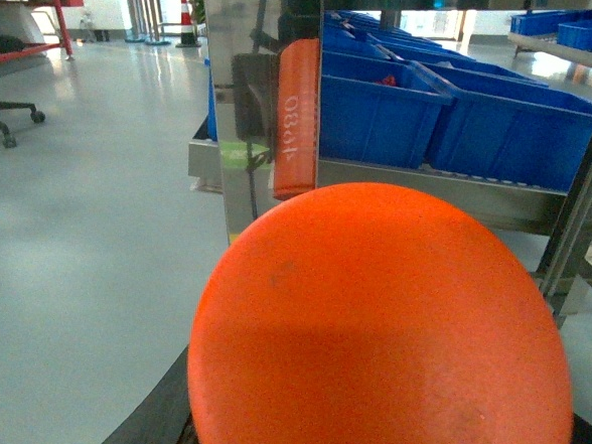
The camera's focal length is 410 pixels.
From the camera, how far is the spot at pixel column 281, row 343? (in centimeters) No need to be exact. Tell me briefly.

The z-distance from the camera to the spot at pixel column 281, row 343 is 7 centimeters.

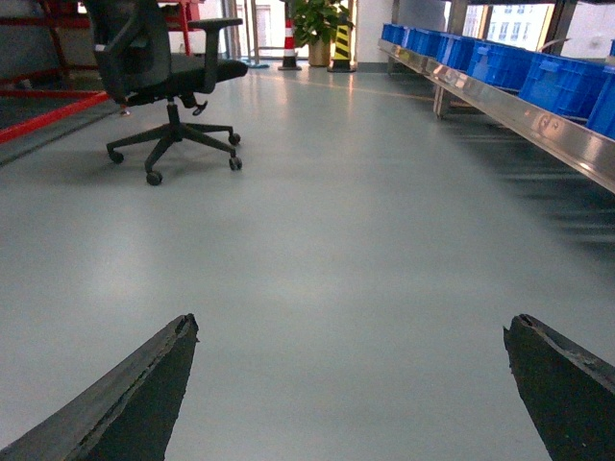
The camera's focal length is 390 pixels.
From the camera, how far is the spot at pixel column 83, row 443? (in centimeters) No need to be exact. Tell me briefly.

The z-distance from the camera to the spot at pixel column 83, row 443 is 6 centimeters.

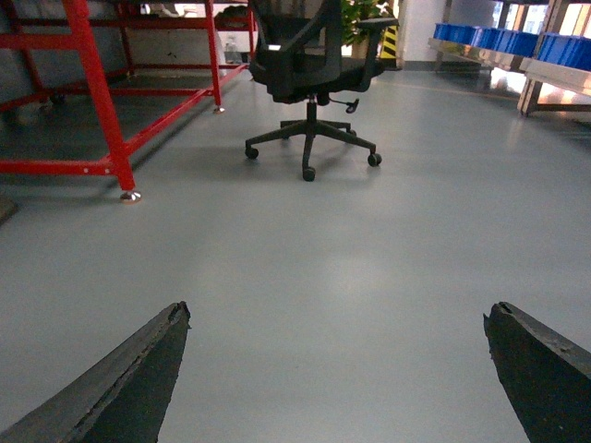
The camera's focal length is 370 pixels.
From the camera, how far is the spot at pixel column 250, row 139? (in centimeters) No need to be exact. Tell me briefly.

The z-distance from the camera to the spot at pixel column 250, row 139 is 178 centimeters.

